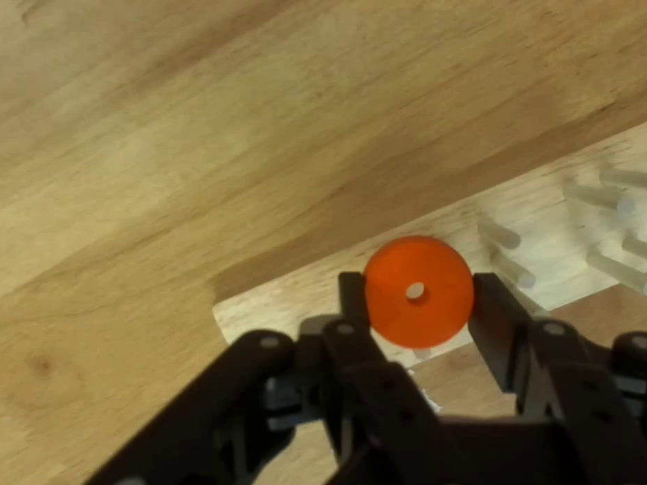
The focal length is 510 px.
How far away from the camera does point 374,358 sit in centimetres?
11.2

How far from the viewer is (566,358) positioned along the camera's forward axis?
0.361ft

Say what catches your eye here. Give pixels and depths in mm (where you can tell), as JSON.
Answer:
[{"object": "orange ring", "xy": [417, 321]}, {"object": "wooden stand", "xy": [545, 232], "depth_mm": 191}]

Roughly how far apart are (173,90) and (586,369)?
0.16m

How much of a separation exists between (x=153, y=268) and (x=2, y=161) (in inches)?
2.68

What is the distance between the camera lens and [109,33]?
183 mm

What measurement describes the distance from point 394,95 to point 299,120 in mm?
36

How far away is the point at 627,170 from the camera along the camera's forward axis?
0.19 metres

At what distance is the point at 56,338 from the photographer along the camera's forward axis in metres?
0.21

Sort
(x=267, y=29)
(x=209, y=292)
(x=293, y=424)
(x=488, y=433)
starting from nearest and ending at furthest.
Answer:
(x=488, y=433) < (x=293, y=424) < (x=267, y=29) < (x=209, y=292)

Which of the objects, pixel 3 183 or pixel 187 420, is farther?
pixel 3 183

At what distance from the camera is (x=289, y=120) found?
19.0cm

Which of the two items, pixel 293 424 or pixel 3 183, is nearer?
pixel 293 424

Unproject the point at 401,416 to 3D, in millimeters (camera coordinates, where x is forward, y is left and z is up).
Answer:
(88, -14, -30)

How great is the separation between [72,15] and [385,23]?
0.11 m

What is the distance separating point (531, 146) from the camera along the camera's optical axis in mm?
193

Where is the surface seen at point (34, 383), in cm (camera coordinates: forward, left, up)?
(21.1, 12.0, -5.9)

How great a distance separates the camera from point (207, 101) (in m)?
0.19
